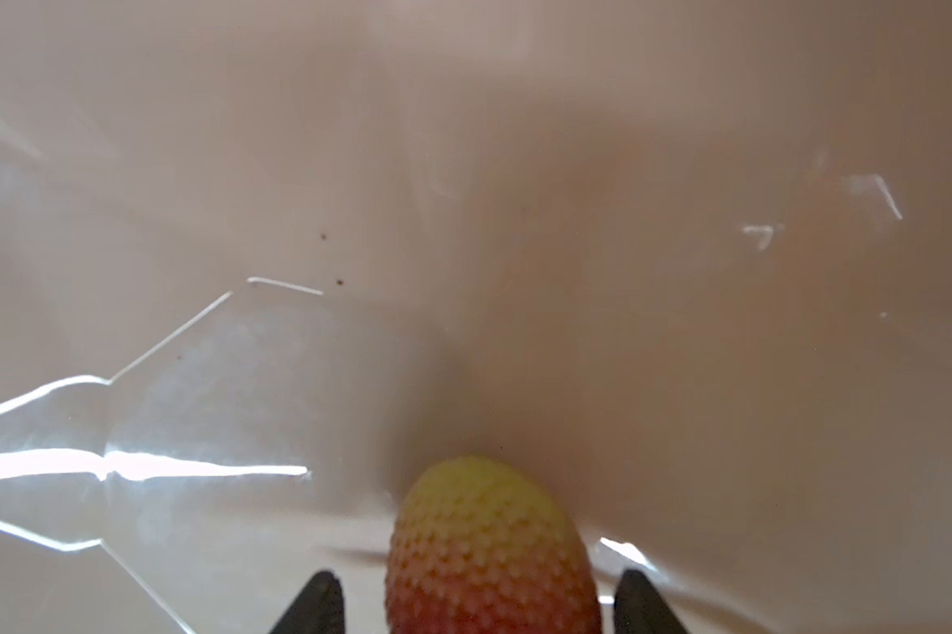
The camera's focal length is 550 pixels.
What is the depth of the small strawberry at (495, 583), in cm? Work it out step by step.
True span ≈ 3.6 cm
Edge pixels: (386, 605), (590, 565)
Span in the image = √((590 − 386)² + (605 − 565)²) = 208 px
Distance from the camera = focal length × true span ÷ span in the image = 550 × 3.6 ÷ 208 = 9.5 cm
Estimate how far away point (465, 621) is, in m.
0.088
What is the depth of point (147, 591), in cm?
10.6
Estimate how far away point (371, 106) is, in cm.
7.7
